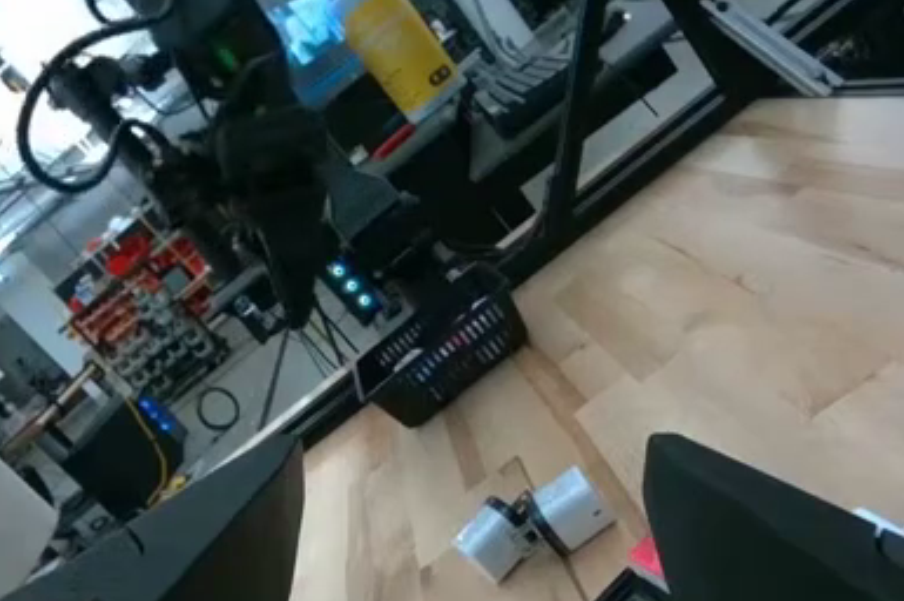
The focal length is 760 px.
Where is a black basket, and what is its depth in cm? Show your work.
Location: (461, 334)
Endpoints: (379, 403), (508, 294)
Span in the image = √((508 - 379)² + (403 - 294)²) = 169 px
Physical span ≈ 13.6 cm
Distance = focal length · physical span / span in the image = 760 · 13.6 / 169 = 61.2 cm
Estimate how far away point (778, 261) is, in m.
0.466
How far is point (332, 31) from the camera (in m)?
1.199
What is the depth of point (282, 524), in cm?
9.3
